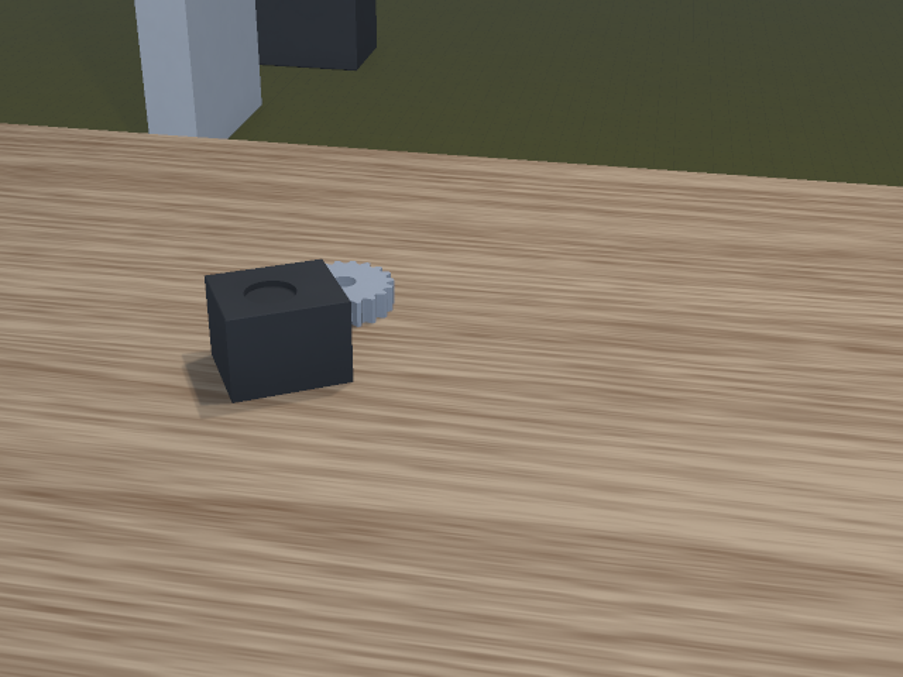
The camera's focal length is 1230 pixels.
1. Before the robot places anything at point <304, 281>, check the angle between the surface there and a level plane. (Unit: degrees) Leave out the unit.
0
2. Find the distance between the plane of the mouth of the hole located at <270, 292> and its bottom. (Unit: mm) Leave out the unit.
3
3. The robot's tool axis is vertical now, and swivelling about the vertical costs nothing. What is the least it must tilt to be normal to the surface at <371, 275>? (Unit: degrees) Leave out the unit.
0
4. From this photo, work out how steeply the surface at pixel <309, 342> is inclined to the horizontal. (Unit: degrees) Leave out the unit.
90
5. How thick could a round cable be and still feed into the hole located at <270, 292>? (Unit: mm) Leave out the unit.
26
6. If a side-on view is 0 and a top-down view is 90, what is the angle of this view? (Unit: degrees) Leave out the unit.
28
